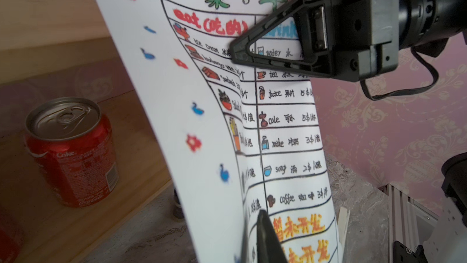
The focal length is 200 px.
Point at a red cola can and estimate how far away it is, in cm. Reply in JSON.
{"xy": [69, 155], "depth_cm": 17.6}
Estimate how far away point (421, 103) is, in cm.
59.7
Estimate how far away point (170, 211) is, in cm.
45.7
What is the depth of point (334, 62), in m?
0.148
